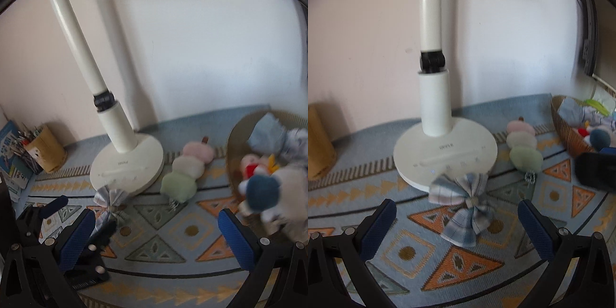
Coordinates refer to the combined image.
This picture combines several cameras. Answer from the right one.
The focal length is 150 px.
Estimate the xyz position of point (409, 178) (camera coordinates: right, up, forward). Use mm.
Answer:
(-59, -27, 153)

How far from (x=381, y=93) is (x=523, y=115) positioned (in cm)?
27.8

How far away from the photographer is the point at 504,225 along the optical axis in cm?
13.0

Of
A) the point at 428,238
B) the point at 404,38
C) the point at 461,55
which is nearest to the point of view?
the point at 428,238

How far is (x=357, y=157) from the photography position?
19.3 centimetres

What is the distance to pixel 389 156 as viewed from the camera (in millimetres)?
196

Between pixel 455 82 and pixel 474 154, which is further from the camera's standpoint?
pixel 455 82

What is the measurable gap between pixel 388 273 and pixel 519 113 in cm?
34.1

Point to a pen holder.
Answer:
[308,147]

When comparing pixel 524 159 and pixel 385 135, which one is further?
pixel 385 135

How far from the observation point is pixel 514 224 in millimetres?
130

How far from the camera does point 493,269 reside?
0.098 m

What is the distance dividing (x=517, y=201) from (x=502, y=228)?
3.8cm

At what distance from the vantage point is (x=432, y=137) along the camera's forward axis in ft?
0.671

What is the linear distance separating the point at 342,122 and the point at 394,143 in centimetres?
12.5

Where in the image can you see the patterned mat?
(414, 251)

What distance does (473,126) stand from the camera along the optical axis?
22.6 centimetres

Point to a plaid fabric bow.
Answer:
(462,208)

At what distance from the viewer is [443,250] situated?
11.2cm

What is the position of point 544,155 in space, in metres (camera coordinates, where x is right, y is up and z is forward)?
(0.132, -0.001, 0.207)
